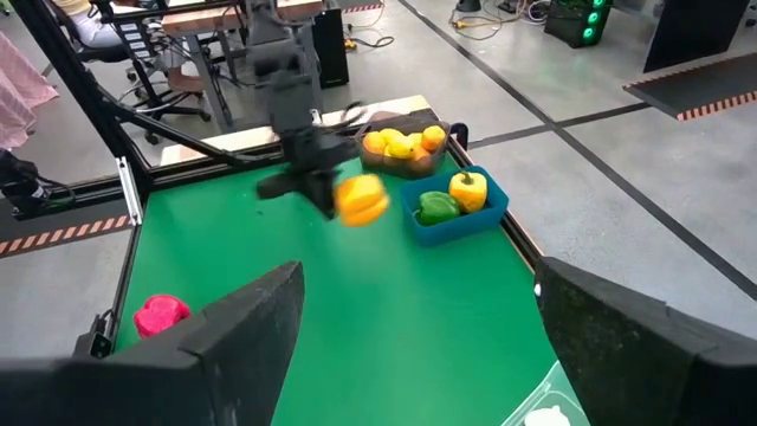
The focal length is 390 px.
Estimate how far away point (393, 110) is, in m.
1.06
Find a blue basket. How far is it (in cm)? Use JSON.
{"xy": [474, 223], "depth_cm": 72.2}
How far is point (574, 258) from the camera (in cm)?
166.2
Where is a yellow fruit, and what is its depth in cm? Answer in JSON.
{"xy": [434, 135], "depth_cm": 82.8}
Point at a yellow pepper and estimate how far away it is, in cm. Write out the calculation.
Position in the image: (468, 182)
Endpoints: (467, 172), (467, 212)
Size in pixels = 212 - 172 = 40 px
Physical size ≈ 7.8 cm
Depth = focal length × physical size / size in pixels = 390 × 7.8 / 40 = 76.0 cm
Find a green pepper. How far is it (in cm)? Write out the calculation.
Position in the image: (440, 207)
Endpoints: (419, 208), (459, 208)
Size in pixels = 459 - 419 = 40 px
Physical size ≈ 7.5 cm
Depth = focal length × physical size / size in pixels = 390 × 7.5 / 40 = 73.1 cm
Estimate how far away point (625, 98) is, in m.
2.54
